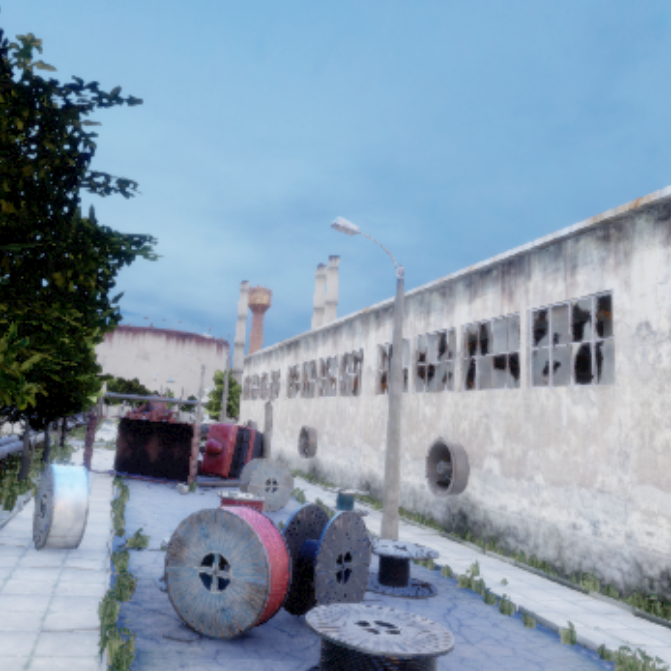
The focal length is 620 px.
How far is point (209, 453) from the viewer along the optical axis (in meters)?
33.4

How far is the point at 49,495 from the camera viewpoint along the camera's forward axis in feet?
48.0

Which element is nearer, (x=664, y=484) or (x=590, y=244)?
(x=664, y=484)

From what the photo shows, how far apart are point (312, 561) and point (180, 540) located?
266cm

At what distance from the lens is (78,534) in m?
14.6

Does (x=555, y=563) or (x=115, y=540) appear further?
(x=555, y=563)

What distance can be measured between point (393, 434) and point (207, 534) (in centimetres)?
1003

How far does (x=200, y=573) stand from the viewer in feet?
35.0

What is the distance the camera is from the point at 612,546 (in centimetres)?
1760

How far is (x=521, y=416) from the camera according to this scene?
2157cm

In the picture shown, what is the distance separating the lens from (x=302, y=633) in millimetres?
11353

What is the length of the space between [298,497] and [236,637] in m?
19.1

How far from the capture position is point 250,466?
84.6 feet

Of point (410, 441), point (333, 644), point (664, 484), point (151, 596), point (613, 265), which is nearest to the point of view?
point (333, 644)

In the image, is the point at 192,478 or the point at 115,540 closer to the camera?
the point at 115,540

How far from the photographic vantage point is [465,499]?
24.2m

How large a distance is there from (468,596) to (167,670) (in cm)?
870

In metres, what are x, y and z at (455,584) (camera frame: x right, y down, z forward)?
(2.85, 6.26, 16.61)

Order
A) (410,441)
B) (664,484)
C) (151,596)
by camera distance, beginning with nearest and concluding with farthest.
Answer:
(151,596) < (664,484) < (410,441)

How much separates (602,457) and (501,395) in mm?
4888

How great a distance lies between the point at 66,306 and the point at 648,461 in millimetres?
14836

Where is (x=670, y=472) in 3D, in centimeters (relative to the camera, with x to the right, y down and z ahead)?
(768, 319, 1618)

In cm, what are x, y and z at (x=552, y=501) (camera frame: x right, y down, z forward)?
(620, 488, 1985)
